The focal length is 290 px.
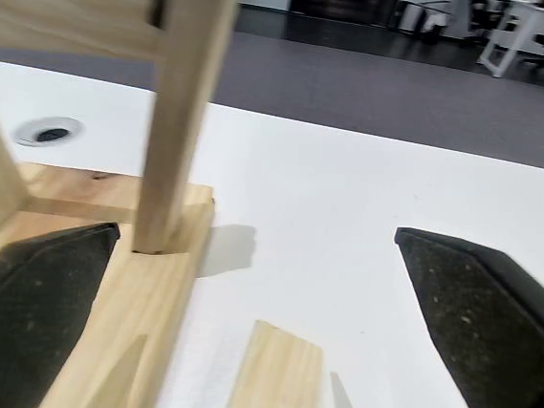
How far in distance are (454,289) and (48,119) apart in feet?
1.20

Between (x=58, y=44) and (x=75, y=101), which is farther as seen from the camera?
(x=75, y=101)

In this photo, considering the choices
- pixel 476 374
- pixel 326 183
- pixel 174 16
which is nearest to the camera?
pixel 476 374

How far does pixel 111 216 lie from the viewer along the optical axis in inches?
7.33

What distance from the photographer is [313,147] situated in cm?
32.4

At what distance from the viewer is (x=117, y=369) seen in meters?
0.12

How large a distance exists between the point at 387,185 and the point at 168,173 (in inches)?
8.64

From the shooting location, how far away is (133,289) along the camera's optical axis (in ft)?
0.49

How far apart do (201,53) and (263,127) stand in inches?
9.16

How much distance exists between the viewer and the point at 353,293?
18.7cm

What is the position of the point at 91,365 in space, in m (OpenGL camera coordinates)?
(-0.077, -0.069, -0.118)

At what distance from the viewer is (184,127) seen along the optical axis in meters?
0.13

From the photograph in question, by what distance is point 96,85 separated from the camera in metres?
0.36

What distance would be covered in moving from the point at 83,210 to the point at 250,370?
146 mm

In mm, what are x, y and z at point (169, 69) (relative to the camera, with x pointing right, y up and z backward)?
(-40, 53, -115)

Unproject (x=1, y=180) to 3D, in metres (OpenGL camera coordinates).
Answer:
(-0.162, 0.014, -0.167)

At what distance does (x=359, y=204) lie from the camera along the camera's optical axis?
0.854 ft

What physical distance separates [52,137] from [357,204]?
290mm

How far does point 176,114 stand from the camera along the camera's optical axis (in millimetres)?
125

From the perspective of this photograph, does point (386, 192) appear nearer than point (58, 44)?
No

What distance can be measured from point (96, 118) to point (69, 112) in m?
0.03

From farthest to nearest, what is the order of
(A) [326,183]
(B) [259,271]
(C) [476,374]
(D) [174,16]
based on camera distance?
(A) [326,183] > (B) [259,271] > (D) [174,16] > (C) [476,374]
